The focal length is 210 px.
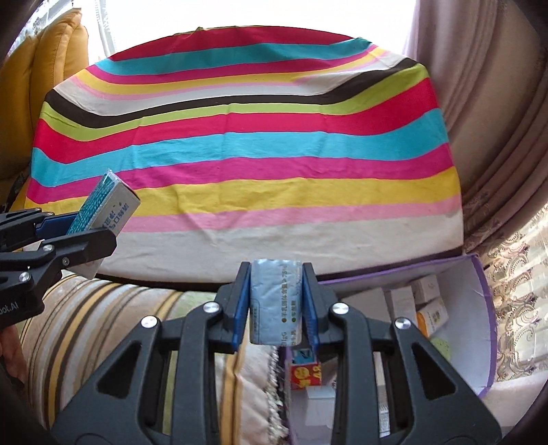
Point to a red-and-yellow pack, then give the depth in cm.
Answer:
(305,374), 20.5 cm

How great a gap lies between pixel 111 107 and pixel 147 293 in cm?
50.8

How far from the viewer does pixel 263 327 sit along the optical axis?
0.299 feet

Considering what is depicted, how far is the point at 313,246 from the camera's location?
0.716 feet

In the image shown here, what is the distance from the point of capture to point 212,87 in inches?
16.86

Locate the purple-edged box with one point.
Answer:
(479, 308)

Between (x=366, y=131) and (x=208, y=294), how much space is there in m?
0.363

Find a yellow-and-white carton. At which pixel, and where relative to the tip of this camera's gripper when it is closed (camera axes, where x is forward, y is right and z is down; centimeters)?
(433, 315), offset (11.0, 24.9, 12.8)

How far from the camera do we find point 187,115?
0.351m

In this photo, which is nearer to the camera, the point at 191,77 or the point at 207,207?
the point at 207,207

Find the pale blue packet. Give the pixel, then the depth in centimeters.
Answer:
[275, 301], 9.5 centimeters

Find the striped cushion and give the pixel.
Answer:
[103, 315]

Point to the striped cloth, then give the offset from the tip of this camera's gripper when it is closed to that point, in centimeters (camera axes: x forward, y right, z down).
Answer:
(239, 150), offset (16.1, -5.6, -12.6)

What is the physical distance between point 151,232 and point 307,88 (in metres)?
0.438

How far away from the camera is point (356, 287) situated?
0.802 ft

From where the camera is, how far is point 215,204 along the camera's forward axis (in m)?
0.240

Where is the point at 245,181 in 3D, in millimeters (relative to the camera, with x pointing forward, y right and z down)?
(258, -40, -39)

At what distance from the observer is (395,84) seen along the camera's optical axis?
0.305 m

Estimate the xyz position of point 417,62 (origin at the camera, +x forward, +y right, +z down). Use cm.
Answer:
(26.8, 28.0, -30.2)

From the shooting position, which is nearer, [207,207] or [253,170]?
[207,207]

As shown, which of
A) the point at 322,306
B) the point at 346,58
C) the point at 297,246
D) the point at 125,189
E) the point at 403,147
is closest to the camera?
the point at 322,306

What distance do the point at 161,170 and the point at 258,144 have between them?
0.491 ft

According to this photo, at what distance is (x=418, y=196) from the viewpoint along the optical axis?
0.881ft
